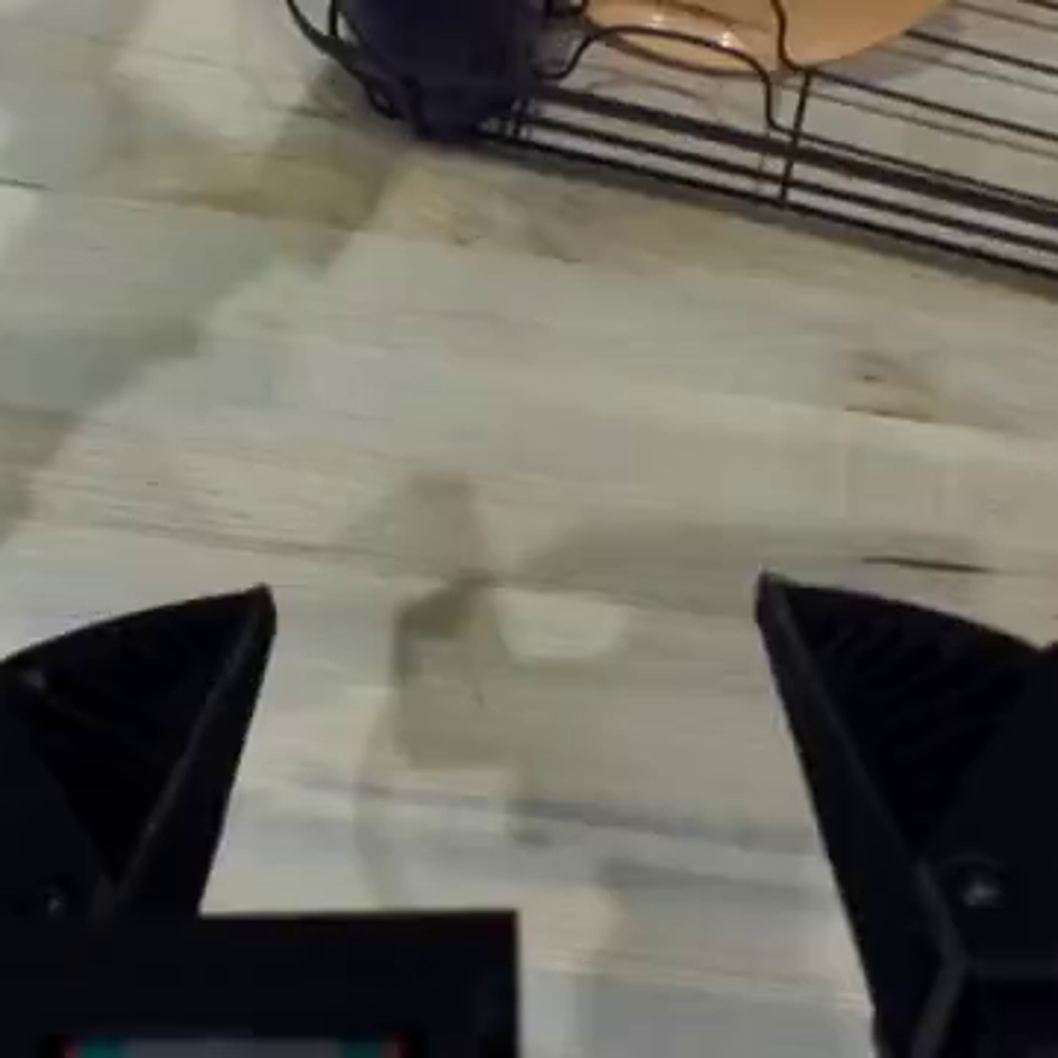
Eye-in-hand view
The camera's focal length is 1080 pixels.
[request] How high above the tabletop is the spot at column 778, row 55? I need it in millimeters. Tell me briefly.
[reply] It's 18 millimeters up.
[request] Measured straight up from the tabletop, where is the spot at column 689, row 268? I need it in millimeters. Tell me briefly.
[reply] Its height is 0 millimeters.
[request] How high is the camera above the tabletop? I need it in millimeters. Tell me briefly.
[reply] It's 433 millimeters up.
